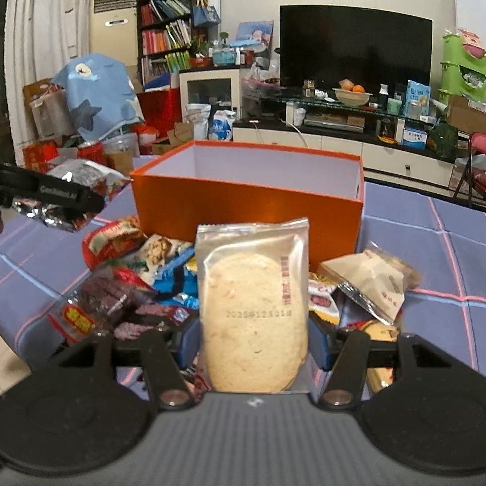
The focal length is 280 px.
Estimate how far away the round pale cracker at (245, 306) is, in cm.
13.1
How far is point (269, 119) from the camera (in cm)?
168.6
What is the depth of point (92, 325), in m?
0.209
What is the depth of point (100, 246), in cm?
31.7
